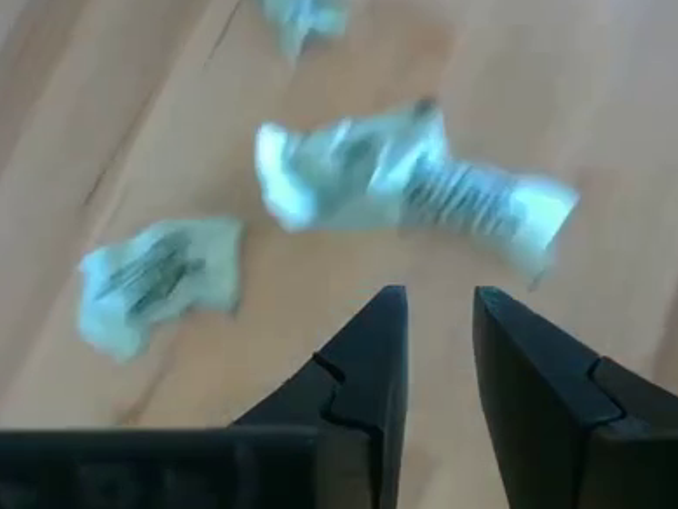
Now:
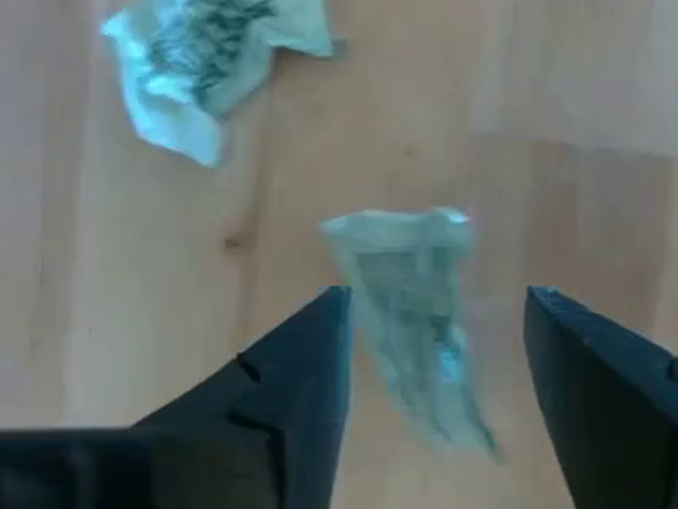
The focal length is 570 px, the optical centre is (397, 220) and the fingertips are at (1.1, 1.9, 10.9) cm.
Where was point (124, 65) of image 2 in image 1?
[90, 283]
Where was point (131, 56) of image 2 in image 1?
[97, 279]
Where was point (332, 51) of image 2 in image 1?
[233, 305]
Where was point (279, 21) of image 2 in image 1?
[204, 277]
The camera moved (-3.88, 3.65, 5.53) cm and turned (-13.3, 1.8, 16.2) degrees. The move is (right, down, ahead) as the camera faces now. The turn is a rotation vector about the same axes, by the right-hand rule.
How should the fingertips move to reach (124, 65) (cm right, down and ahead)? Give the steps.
Same point in image 1: (90, 283)
Lens distortion: small
Without the rotation = (90, 283) rotated by (13.3, -1.8, -16.2) degrees = (83, 238)
Parallax in y = 238 - 65 = 173 px
Pixels from centre = 238 - 220 = 18 px
Depth = (focal length × move down - pixels from centre × move ahead) / parallax = (570 × 3.65 - 18 × 5.53) / 173 = (2080.5 - 99.54) / 173 = 1980.96 / 173 = 11.5 cm
Right of the camera = (x - centre x) × depth / focal length = (124 - 397) × 11.5 / 570 = -5.5 cm
Down from the camera = (y - centre y) × depth / focal length = (65 - 220) × 11.5 / 570 = -3.1 cm
From the fingertips = (right, down, depth) - fingertips = (-5.5, -3.1, 11.5) - (1.1, 1.9, 10.9) = (-6.6, -5.0, 0.6) cm
Between the fingers? no
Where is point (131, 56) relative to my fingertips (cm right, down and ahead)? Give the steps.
Same point in image 1: (97, 279)
Lens distortion: small
Without the rotation = (97, 279) rotated by (13.3, -1.8, -16.2) degrees = (88, 232)
Parallax in y = 232 - 56 = 176 px
Pixels from centre = 232 - 220 = 12 px
Depth = (focal length × move down - pixels from centre × move ahead) / parallax = (570 × 3.65 - 12 × 5.53) / 176 = (2080.5 - 66.36) / 176 = 2014.14 / 176 = 11.4 cm
Right of the camera = (x - centre x) × depth / focal length = (131 - 397) × 11.4 / 570 = -5.3 cm
Down from the camera = (y - centre y) × depth / focal length = (56 - 220) × 11.4 / 570 = -3.3 cm
From the fingertips = (right, down, depth) - fingertips = (-5.3, -3.3, 11.4) - (1.1, 1.9, 10.9) = (-6.4, -5.2, 0.5) cm
Between the fingers? no
